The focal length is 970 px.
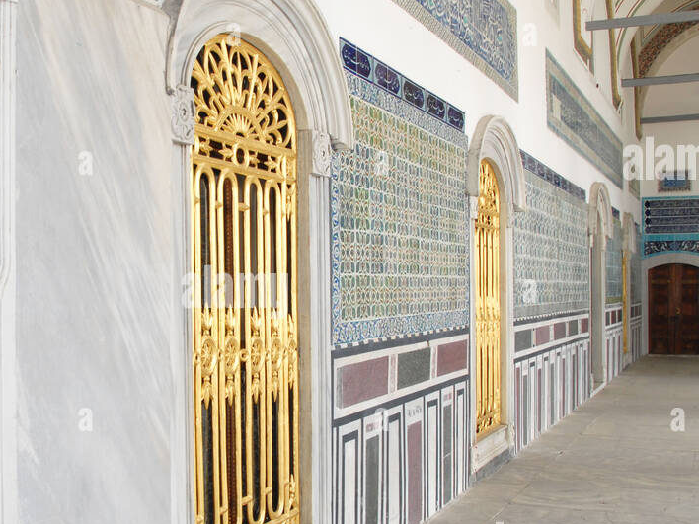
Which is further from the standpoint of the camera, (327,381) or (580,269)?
(580,269)

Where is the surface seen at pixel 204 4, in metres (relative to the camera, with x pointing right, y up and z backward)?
(-0.40, 0.71, -2.72)

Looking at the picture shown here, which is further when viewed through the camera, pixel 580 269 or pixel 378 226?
pixel 580 269

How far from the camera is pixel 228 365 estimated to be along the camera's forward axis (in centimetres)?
292

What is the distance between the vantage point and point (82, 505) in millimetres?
2022

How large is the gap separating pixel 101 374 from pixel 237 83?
124 cm

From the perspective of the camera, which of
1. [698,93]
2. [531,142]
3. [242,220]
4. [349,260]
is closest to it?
[242,220]

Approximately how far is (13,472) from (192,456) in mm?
817

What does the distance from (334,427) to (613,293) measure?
985cm

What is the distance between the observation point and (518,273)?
6.86 metres

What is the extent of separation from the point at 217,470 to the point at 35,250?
3.82 ft

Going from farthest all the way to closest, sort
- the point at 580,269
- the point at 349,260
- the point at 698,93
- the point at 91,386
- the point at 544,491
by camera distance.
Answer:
the point at 698,93, the point at 580,269, the point at 544,491, the point at 349,260, the point at 91,386

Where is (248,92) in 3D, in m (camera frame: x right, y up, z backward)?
(-0.32, 0.54, -3.10)

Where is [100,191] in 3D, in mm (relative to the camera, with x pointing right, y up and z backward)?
(-557, 158, -2140)

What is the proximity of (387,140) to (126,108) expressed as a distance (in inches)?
81.9

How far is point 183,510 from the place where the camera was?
2.52 metres

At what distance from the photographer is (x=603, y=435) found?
289 inches

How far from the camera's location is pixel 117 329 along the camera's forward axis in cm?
219

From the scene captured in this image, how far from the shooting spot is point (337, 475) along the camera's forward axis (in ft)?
11.8

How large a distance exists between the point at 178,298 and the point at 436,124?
2687 mm

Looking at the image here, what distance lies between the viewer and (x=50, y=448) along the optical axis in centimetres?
193

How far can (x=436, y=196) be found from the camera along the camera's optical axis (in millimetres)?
4905

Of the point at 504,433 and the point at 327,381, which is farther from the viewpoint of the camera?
the point at 504,433
